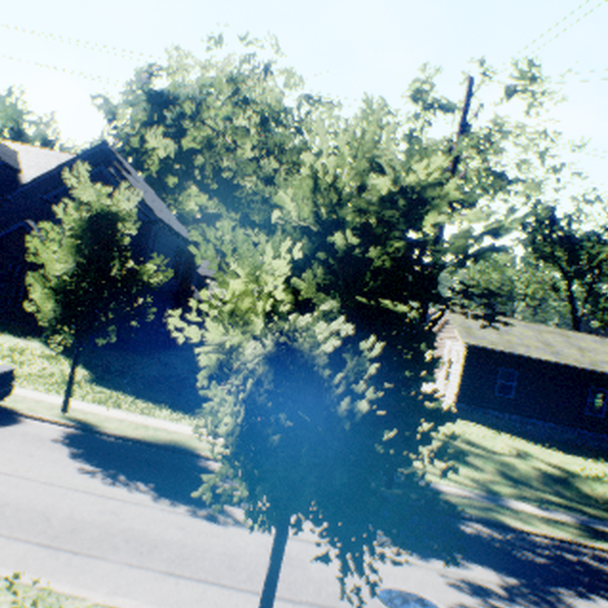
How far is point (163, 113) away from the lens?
7730 cm

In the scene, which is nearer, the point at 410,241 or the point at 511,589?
the point at 410,241

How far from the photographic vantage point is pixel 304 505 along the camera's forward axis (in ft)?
17.4

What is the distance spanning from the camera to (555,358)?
34.8 metres

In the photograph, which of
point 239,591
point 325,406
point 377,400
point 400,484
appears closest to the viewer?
point 325,406

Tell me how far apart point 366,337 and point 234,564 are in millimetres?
6221

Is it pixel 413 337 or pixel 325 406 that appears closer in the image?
pixel 325 406

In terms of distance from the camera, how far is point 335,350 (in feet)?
19.3

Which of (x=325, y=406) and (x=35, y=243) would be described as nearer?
(x=325, y=406)

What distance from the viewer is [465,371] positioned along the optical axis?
35.6 metres

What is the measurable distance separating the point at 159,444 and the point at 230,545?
6.31 m

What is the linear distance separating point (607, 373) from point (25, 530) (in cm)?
3241

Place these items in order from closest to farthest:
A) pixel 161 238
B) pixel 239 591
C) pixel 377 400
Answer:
pixel 377 400 → pixel 239 591 → pixel 161 238

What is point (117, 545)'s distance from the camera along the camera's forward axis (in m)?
9.81

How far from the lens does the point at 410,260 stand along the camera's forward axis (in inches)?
247

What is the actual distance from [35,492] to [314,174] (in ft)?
28.2

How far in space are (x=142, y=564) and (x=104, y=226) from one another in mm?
10766

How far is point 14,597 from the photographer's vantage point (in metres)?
7.35

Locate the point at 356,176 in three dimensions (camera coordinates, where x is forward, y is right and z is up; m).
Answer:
(7.25, 0.59, 1.49)

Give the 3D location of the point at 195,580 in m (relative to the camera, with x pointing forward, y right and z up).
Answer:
(9.29, -1.68, -4.23)

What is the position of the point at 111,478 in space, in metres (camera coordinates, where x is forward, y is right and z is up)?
(13.07, -4.22, -3.82)

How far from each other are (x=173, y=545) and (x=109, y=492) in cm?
255

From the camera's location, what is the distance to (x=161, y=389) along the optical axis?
24.7 metres
